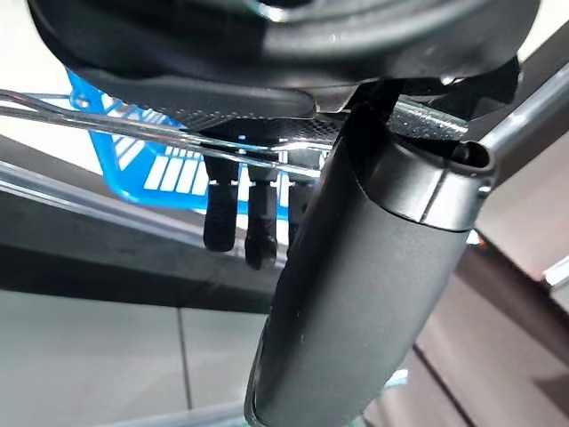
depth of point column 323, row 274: 8.7 cm.
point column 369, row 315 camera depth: 8.8 cm.
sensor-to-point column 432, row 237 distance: 7.8 cm.
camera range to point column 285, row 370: 10.0 cm.
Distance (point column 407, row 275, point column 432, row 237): 1.3 cm.
